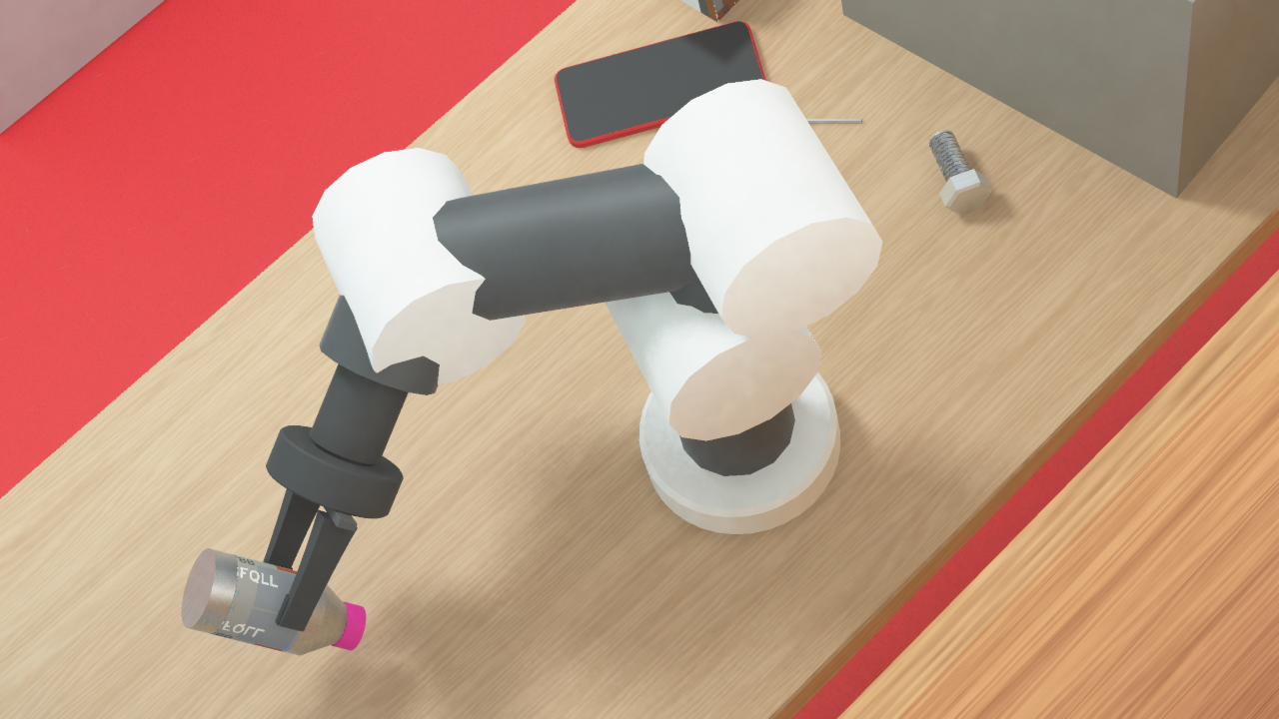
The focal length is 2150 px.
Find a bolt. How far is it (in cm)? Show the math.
Location: (958, 175)
Edges: (939, 131), (973, 209)
Size in the image = √((973 − 939)² + (209 − 131)²) = 85 px
Actual size ≈ 6.3 cm
Distance = focal length × actual size / size in the image = 2150 × 6.3 / 85 = 159.4 cm
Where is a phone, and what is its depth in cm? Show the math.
Location: (651, 82)
Edges: (562, 110), (758, 57)
Size in the image = √((758 − 562)² + (110 − 57)²) = 203 px
Actual size ≈ 15.5 cm
Distance = focal length × actual size / size in the image = 2150 × 15.5 / 203 = 164.2 cm
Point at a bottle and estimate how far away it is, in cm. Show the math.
Location: (256, 605)
Edges: (186, 585), (364, 629)
Size in the image = √((364 − 186)² + (629 − 585)²) = 183 px
Actual size ≈ 11.8 cm
Distance = focal length × actual size / size in the image = 2150 × 11.8 / 183 = 138.6 cm
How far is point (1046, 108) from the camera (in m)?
1.551
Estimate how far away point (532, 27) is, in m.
2.594
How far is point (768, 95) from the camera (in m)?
1.251
